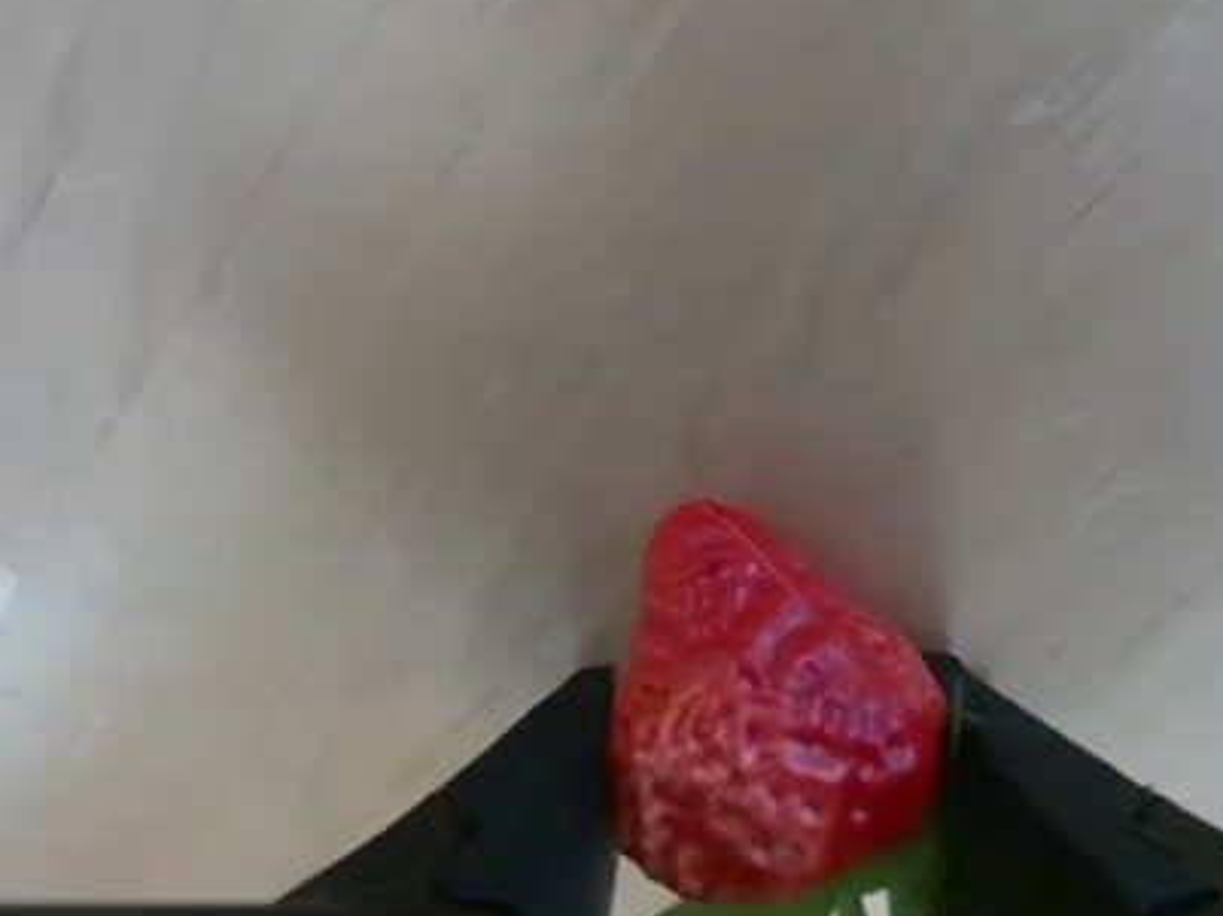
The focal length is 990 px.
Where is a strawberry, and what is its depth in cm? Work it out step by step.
Location: (768, 710)
Opposite edges: (611, 772), (932, 798)
Apparent span = sqrt((932 - 611)^2 + (798 - 772)^2) = 322 px
Physical span: about 2.7 cm
Distance = focal length * physical span / apparent span = 990 * 2.7 / 322 = 8.3 cm
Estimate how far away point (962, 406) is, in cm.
8.3
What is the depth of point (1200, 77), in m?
0.07
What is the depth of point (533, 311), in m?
0.08
